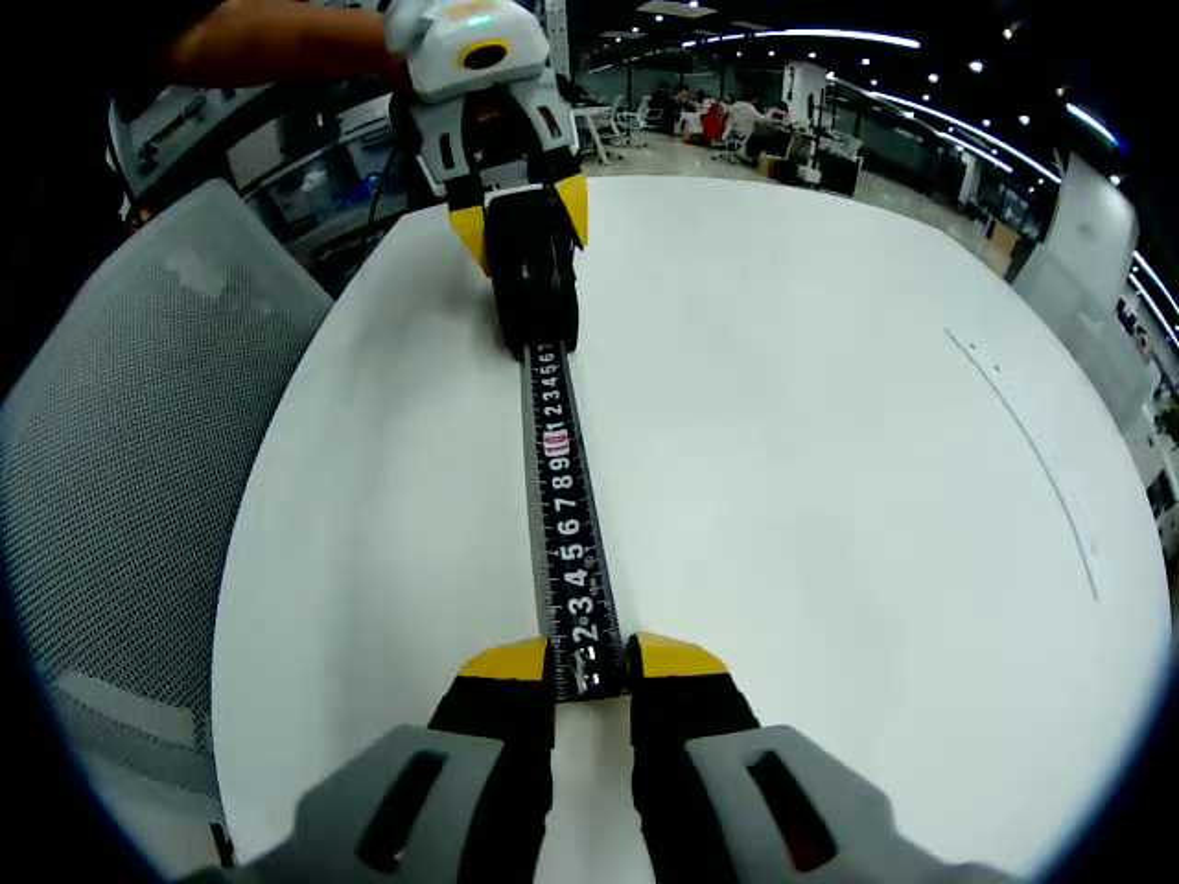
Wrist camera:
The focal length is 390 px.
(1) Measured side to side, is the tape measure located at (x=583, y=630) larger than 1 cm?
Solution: yes
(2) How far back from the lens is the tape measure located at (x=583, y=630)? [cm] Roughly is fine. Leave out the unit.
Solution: 12
